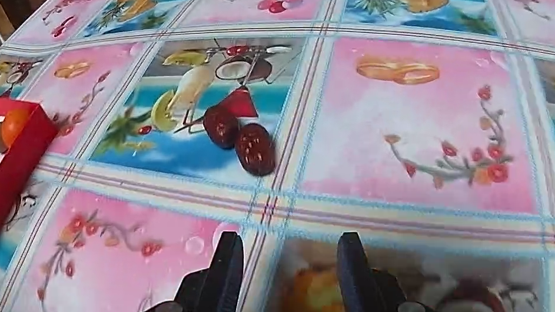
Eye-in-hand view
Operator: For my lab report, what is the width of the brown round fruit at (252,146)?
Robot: 19 mm
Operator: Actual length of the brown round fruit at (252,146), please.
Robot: 29 mm
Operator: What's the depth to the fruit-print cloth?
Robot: 199 mm
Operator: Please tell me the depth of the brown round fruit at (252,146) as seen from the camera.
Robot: 184 mm
